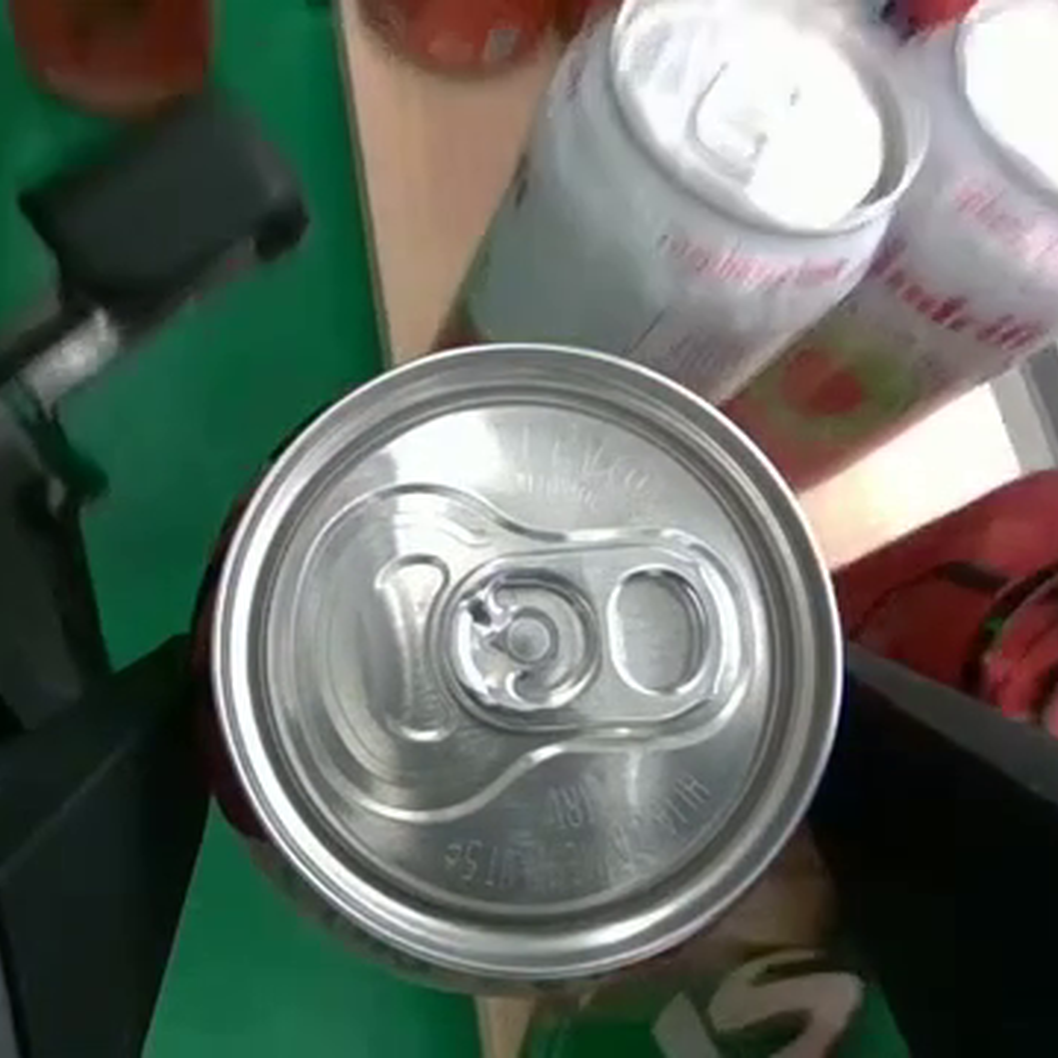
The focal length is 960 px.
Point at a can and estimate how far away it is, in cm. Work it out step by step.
Location: (527, 648)
Edge pixels: (468, 352), (583, 979)
Apparent size = √((583 - 468)² + (979 - 352)²) = 637 px
Real size ≈ 5.3 cm
Distance = focal length · real size / apparent size = 960 · 5.3 / 637 = 8.0 cm
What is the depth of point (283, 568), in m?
0.082
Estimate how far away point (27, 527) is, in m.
0.150
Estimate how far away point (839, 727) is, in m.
0.093
